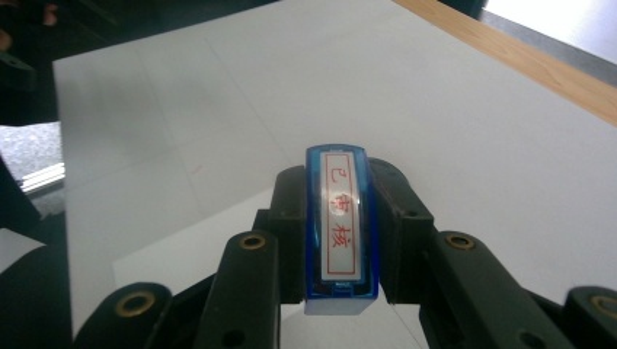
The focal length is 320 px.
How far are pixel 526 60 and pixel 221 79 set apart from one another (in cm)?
40.5

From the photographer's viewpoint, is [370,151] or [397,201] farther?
[370,151]

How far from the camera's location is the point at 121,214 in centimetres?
27.8

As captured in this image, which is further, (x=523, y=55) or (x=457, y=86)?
(x=523, y=55)

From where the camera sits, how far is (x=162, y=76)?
0.404m

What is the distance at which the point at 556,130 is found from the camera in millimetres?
316

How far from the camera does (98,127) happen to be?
0.349 metres

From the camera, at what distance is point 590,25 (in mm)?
1436

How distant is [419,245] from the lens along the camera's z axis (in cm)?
7.5

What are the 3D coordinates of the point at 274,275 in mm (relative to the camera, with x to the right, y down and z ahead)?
(-6, 19, 61)

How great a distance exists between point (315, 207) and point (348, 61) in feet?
1.170

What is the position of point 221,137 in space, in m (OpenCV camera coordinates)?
(-0.090, -0.038, 0.331)

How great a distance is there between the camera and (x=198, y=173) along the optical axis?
0.302 metres

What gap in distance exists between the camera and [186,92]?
1.250ft

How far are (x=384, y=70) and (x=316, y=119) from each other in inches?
4.82

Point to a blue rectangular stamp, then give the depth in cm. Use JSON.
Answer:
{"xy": [341, 226], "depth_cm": 8.7}

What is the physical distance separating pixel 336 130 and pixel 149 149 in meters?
0.195

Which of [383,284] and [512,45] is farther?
[512,45]
